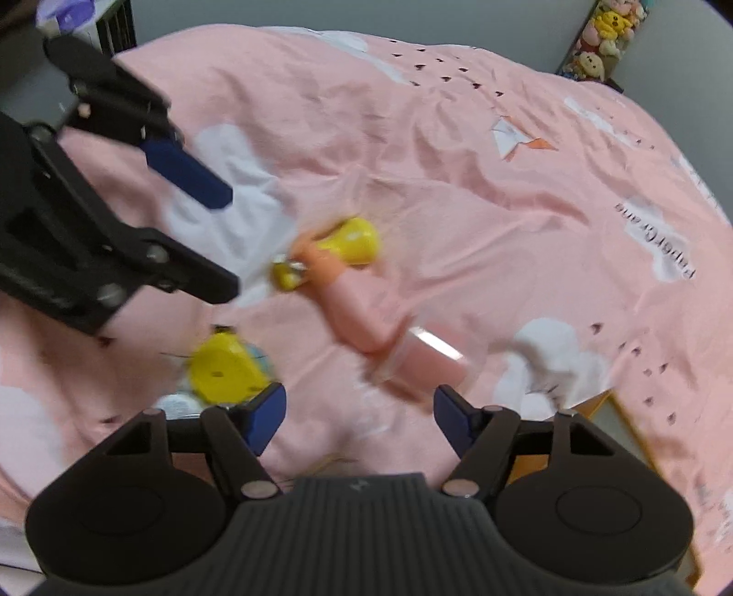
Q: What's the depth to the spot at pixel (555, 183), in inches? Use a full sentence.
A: The spot at pixel (555, 183) has a depth from the camera of 14.0 inches.
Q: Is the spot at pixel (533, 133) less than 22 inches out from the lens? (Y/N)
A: Y.
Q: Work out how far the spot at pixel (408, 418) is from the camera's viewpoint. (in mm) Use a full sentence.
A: The camera is separated from the spot at pixel (408, 418) by 243 millimeters.
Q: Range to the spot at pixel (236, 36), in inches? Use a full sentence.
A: The range from the camera to the spot at pixel (236, 36) is 8.9 inches.
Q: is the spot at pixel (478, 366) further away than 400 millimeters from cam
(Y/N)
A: N.
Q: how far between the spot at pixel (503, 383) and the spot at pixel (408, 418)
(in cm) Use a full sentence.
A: distance from the spot at pixel (503, 383) to the spot at pixel (408, 418) is roughly 8.6 centimeters
